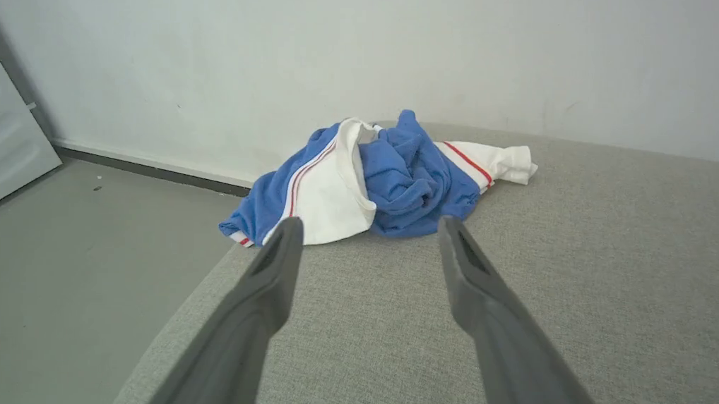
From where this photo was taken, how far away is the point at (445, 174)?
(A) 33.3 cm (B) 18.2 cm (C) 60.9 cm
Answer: (A)
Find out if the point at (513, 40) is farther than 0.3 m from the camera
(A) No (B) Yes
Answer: (B)
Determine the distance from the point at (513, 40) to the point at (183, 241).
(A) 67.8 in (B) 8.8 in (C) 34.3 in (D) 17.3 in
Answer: (C)
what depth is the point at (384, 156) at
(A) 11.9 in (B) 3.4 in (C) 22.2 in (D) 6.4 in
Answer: (A)
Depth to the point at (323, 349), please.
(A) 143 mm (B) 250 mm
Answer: (B)
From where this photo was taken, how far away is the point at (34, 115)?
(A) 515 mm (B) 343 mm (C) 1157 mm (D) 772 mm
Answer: (C)
